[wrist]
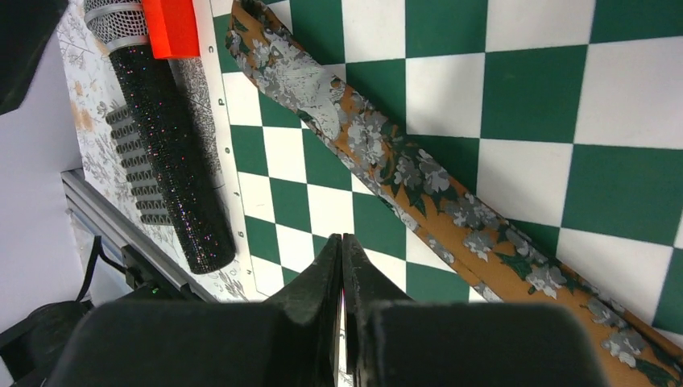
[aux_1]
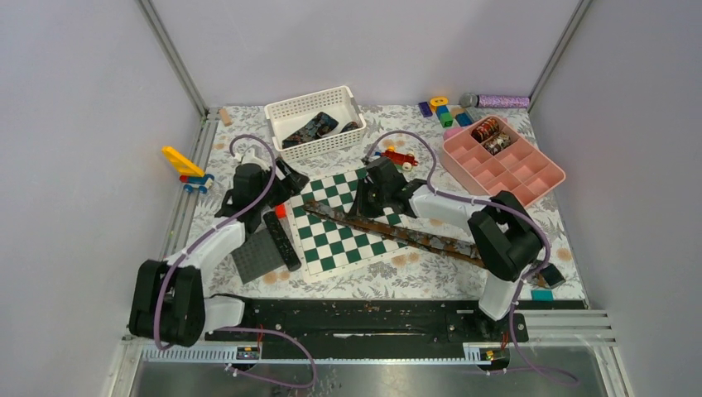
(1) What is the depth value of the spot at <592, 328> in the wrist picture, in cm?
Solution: 14.3 cm
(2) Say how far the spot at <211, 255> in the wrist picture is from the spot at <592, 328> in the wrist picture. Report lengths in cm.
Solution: 26.3 cm
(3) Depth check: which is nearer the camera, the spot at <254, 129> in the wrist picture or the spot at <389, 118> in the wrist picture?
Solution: the spot at <389, 118> in the wrist picture
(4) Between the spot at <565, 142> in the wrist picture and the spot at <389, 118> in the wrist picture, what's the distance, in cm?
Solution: 8.2 cm
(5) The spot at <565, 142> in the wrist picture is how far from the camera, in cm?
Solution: 14.1 cm
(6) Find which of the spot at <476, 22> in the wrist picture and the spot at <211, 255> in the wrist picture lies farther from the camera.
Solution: the spot at <211, 255> in the wrist picture
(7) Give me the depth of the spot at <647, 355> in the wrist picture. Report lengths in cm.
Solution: 13.6 cm
